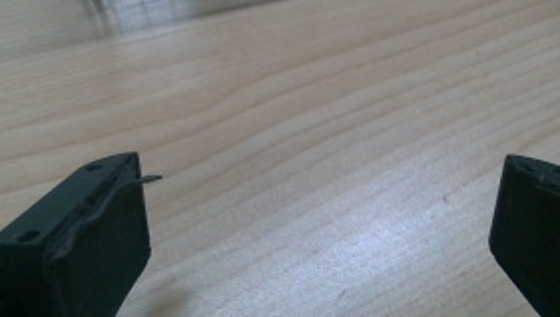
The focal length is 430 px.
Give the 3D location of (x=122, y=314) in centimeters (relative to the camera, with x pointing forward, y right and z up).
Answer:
(11.3, -4.2, -4.1)

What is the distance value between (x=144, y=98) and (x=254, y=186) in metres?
0.06

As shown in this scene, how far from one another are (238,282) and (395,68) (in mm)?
112

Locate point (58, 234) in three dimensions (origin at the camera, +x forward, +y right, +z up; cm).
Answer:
(6.8, -3.5, -1.2)

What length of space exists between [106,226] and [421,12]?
182 millimetres

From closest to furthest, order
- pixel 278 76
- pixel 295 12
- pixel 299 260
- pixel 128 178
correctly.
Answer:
pixel 128 178 → pixel 299 260 → pixel 278 76 → pixel 295 12

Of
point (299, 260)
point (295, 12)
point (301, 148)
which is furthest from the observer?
point (295, 12)

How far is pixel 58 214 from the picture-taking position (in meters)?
0.07

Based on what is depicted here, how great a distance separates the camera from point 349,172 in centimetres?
14.7

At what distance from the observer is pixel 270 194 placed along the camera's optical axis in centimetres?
14.0

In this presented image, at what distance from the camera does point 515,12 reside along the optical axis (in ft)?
0.70

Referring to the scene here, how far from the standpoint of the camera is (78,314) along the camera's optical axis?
0.07m

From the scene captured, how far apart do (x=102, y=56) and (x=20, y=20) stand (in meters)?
0.04

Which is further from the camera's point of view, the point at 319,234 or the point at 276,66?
the point at 276,66

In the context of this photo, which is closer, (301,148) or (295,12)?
(301,148)

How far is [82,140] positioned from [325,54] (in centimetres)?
10.0

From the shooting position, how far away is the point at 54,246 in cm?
6.6

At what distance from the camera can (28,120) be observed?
0.15m

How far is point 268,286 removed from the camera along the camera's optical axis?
121 millimetres

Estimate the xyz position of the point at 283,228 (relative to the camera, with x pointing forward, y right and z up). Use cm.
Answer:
(13.2, 0.1, -2.1)

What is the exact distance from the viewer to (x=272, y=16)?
7.75 inches

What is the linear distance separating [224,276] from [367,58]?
0.11 meters

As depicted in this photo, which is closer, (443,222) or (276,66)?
(443,222)
